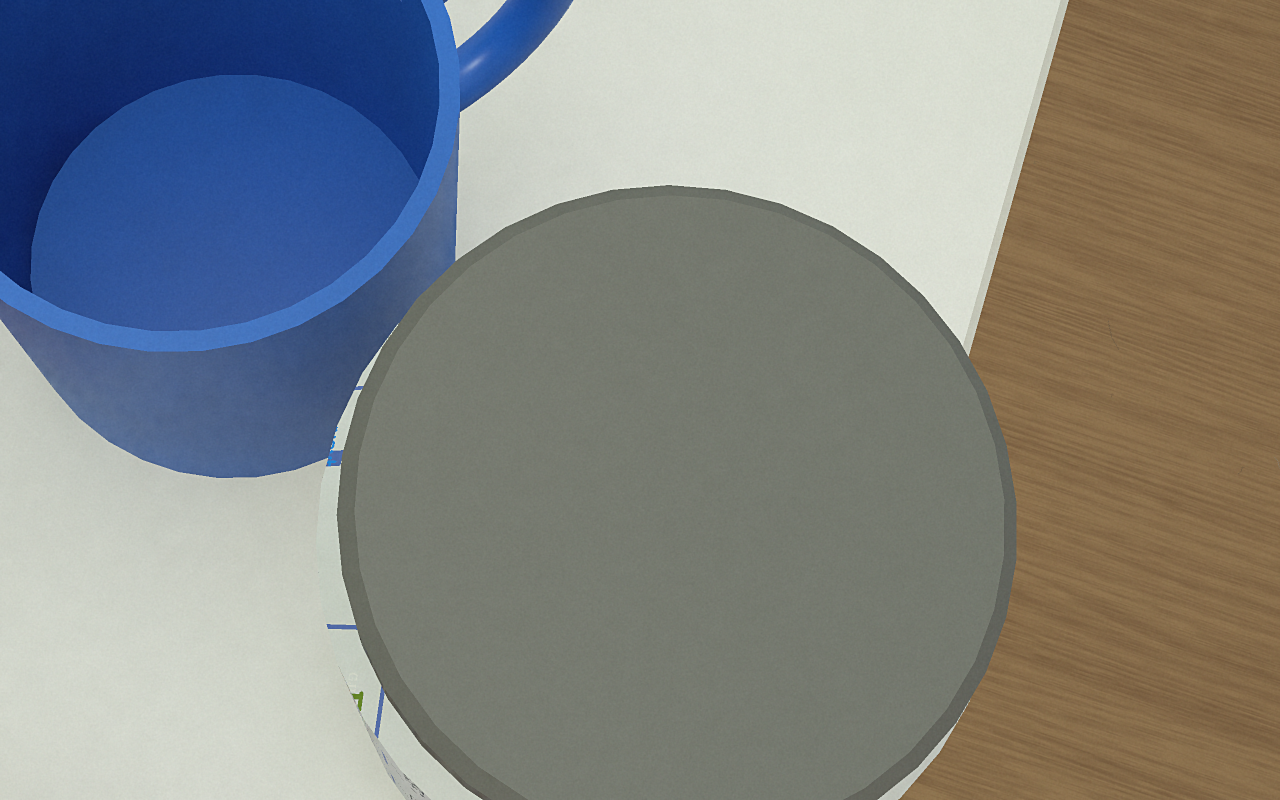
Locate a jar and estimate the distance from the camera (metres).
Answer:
(666, 514), 0.215 metres

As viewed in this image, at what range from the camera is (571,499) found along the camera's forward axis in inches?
8.42

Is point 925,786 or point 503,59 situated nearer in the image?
point 503,59

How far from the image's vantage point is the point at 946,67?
1.274 ft

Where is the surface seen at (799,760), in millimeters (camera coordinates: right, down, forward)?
(17, 39, 210)

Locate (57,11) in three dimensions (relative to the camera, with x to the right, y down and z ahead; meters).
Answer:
(-0.096, -0.064, 0.318)

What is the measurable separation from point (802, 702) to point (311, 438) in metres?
0.149

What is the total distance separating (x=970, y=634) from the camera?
0.215m

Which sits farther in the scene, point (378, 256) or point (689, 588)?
point (378, 256)

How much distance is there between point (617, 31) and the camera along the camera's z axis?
383mm

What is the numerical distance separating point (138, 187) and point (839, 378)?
18.6 centimetres

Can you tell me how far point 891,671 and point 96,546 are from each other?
185 millimetres

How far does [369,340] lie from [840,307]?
0.104 m

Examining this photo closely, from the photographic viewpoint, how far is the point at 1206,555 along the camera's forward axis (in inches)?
45.07

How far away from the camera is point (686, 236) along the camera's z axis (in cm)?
22.3

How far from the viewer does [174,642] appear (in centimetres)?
34.6

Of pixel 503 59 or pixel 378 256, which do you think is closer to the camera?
pixel 378 256

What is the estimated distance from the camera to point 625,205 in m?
0.223
